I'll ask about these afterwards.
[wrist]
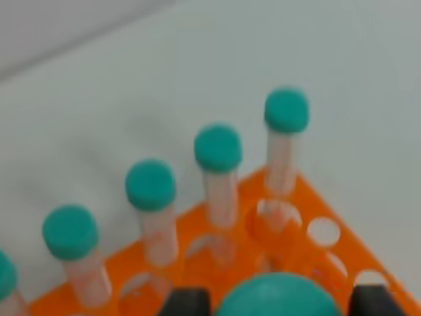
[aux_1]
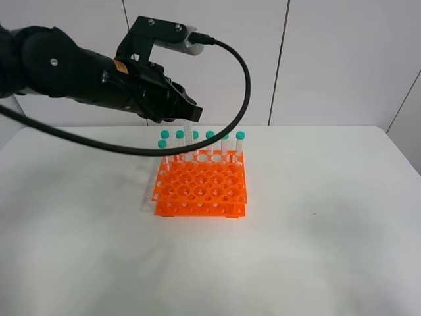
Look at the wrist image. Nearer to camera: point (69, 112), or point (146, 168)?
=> point (146, 168)
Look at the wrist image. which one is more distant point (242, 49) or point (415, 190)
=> point (242, 49)
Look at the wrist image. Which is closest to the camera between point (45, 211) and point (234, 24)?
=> point (45, 211)
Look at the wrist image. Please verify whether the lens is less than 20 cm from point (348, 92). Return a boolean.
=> false
